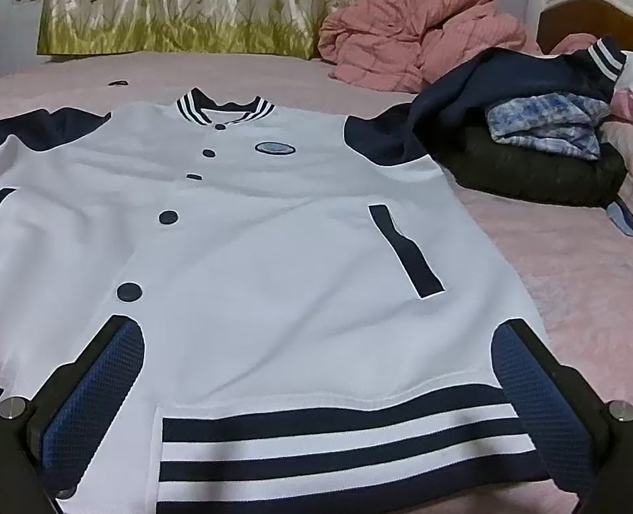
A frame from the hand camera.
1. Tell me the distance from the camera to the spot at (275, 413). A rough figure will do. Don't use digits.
two hundred millimetres
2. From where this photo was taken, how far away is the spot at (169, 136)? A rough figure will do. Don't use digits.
five hundred seventy-eight millimetres
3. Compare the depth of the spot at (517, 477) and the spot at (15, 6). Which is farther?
the spot at (15, 6)
